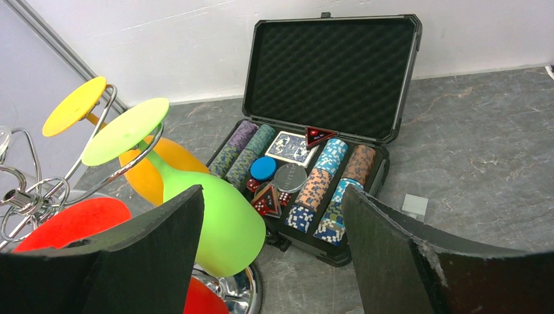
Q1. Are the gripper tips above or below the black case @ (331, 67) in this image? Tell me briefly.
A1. The gripper tips appear below the black case @ (331, 67) in the image.

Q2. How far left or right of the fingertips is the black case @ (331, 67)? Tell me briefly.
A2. 10.8 cm right to line up with the black case @ (331, 67).

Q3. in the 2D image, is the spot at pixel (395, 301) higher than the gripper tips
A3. No.

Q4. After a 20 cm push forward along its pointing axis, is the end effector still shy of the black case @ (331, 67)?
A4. Yes

